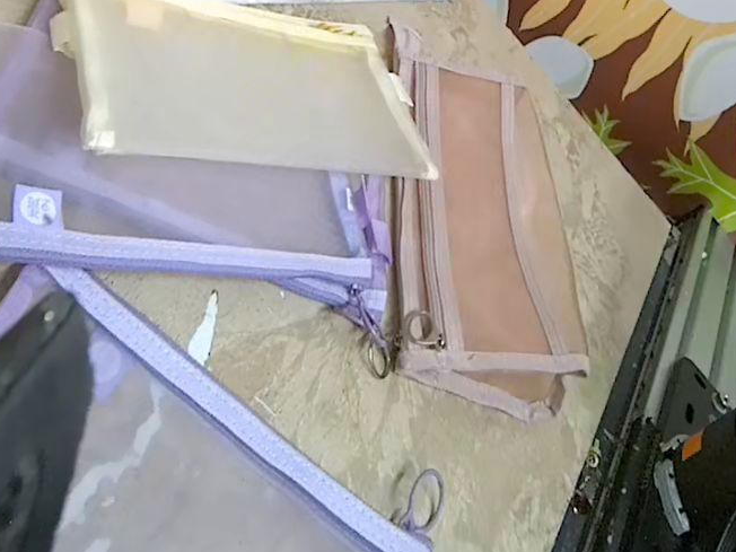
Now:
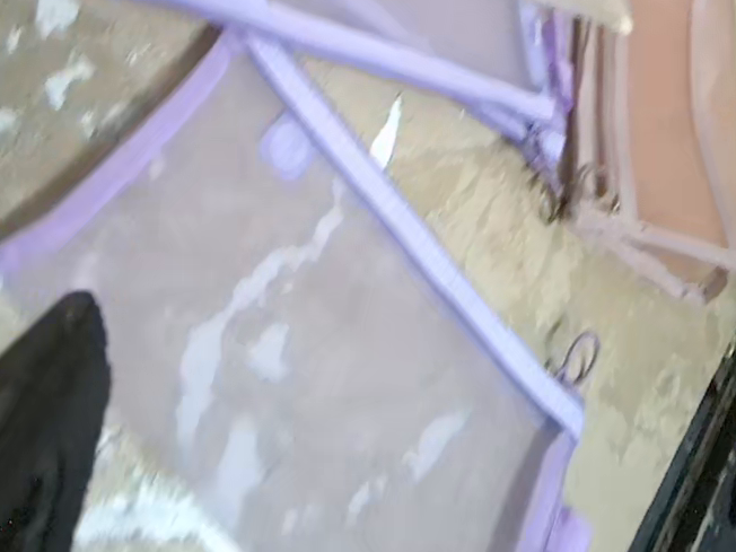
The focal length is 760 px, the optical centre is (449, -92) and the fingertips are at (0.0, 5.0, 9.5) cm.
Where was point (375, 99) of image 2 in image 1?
[189, 300]
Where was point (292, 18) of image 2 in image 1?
[93, 242]
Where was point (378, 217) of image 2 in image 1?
[200, 411]
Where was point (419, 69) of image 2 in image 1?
[229, 261]
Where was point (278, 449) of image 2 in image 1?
out of view
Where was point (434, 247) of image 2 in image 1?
[261, 427]
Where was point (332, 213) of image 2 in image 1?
[151, 419]
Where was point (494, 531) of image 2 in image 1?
out of view
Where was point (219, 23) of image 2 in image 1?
[19, 263]
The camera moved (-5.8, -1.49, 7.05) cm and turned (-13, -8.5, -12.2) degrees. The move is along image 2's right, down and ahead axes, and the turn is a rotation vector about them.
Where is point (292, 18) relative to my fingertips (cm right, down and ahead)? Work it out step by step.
Match in image 1: (93, 242)
Lens distortion: small
With the camera's turn undone = (93, 242) rotated by (13, 8.5, 12.2) degrees = (201, -20)
Shift in x = 201 - 292 = -91 px
Pixels from centre = 201 - 449 = -248 px
Depth = (focal length * move right - pixels from centre * move ahead) / shift = (760 * (-5.8) - (-248) * 7.05) / (-91) = (-4408 - (-1748.4)) / (-91) = -2659.6 / (-91) = 29.2 cm
Right of the camera ≈ -6.0 cm
Down from the camera ≈ 4.0 cm
From the fingertips = (right, down, depth) - fingertips = (-6.0, 4.0, 29.2) - (0.0, 5.0, 9.5) = (-6.0, -1.0, 19.7) cm
If I closed now, would that point be between the fingertips? no
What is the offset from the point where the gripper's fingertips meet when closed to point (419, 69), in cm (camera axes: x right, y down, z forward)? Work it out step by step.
Match in image 1: (229, 261)
Lens distortion: small
With the camera's turn undone = (229, 261) rotated by (13, 8.5, 12.2) degrees = (312, 25)
Shift in x = 312 - 419 = -107 px
Pixels from centre = 312 - 449 = -137 px
Depth = (focal length * move right - pixels from centre * move ahead) / shift = (760 * (-5.8) - (-137) * 7.05) / (-107) = (-4408 - (-965.85)) / (-107) = -3442.15 / (-107) = 32.2 cm
Right of the camera ≈ -1.3 cm
Down from the camera ≈ 6.4 cm
From the fingertips = (right, down, depth) - fingertips = (-1.3, 6.4, 32.2) - (0.0, 5.0, 9.5) = (-1.3, 1.4, 22.7) cm
If I closed now, would that point be between the fingertips? no
